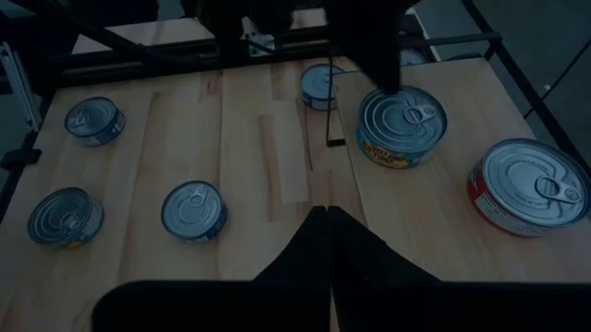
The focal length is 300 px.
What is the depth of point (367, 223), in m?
0.275
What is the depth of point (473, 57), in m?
0.377
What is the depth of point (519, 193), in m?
0.250
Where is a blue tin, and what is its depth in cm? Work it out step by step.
Pixel: (95, 119)
Endpoints: (77, 136), (115, 105)
Apparent size = sqrt((115 - 77)**2 + (136 - 105)**2) = 49 px
True size ~ 7.9 cm
Distance from the camera = focal length * true size / apparent size = 300 * 7.9 / 49 = 48.4 cm
